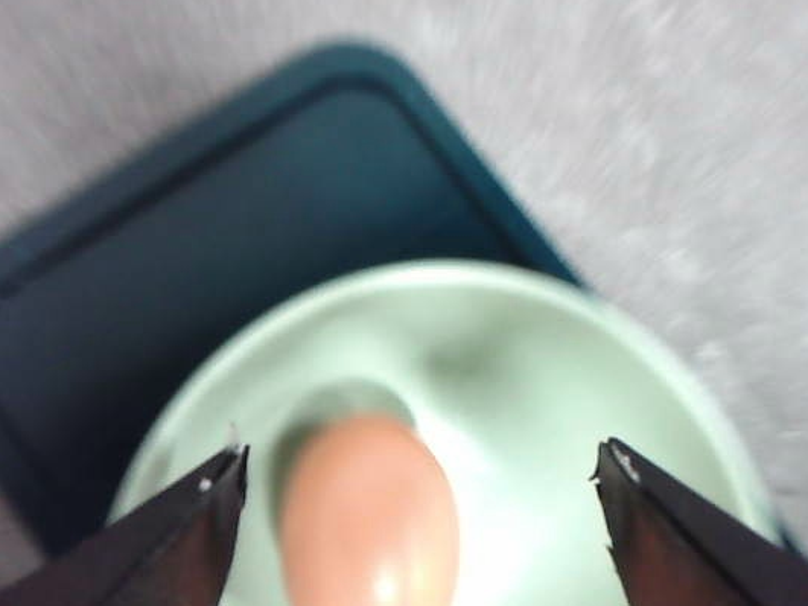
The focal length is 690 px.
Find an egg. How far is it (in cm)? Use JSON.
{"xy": [369, 521], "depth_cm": 16.6}
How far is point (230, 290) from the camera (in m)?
0.21
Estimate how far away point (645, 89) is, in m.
0.24
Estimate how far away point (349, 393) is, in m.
0.19
